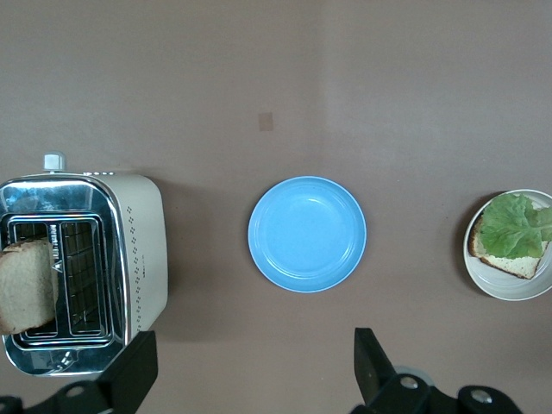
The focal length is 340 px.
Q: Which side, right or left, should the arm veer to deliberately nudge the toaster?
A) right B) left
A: B)
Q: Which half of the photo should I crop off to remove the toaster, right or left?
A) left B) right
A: A)
